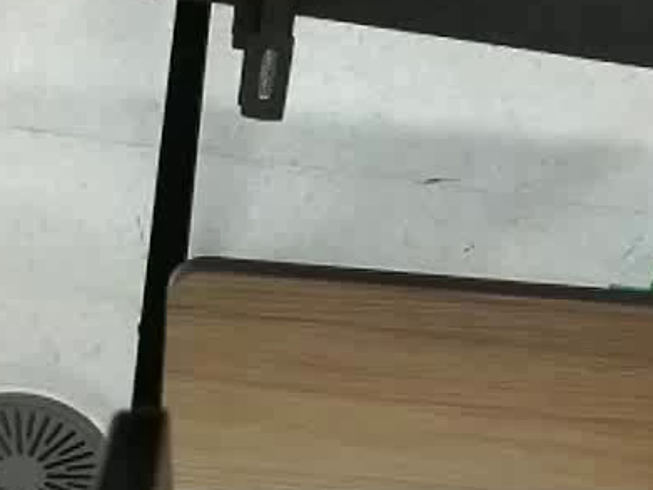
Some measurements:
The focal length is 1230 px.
- I need to know which is nearer the camera, the spot at pixel (343, 37) or the spot at pixel (328, 343).
= spot at pixel (328, 343)
- distance the spot at pixel (328, 343) and the spot at pixel (64, 51)
[inches] Just the number.
= 32.4
- The spot at pixel (279, 308) to the spot at pixel (597, 209), how far? [inches] Just the number.
= 35.6
- Work out whether the spot at pixel (279, 308) or the spot at pixel (597, 209) is the more distant one.
= spot at pixel (597, 209)
- In this picture, how far from the camera is the spot at pixel (64, 51)? [inches] Just the number.
= 51.7
- How distant is the spot at pixel (602, 489) from the spot at pixel (525, 30)? [inches] Just the number.
= 9.8
- Check whether the distance from the camera to the spot at pixel (525, 30) exceeds 9 in. (yes/no)
= Yes.
- Distance of the spot at pixel (602, 489) from the lens? [inches] Just the number.
= 24.4
